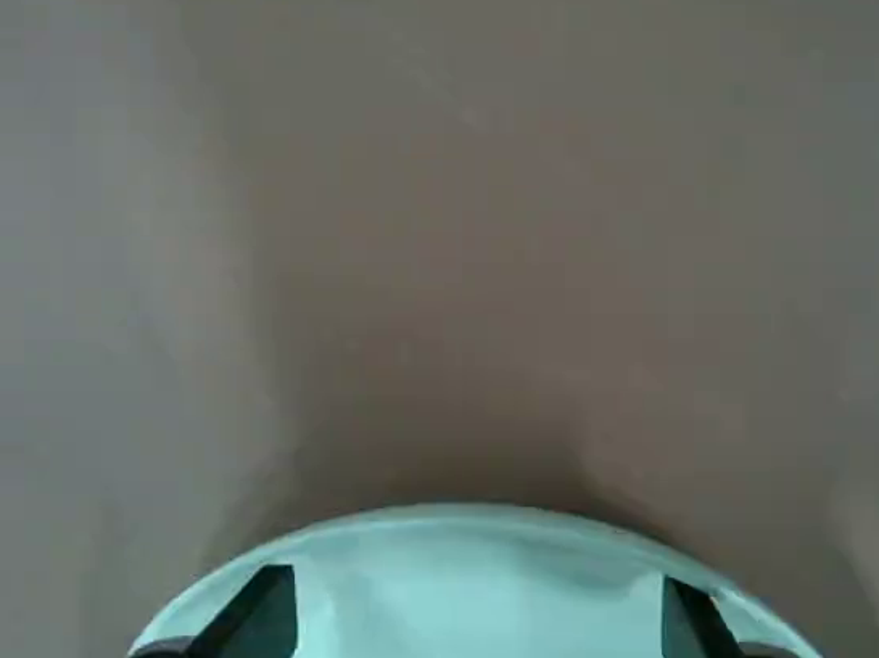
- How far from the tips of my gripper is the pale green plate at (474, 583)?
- 0.2 inches
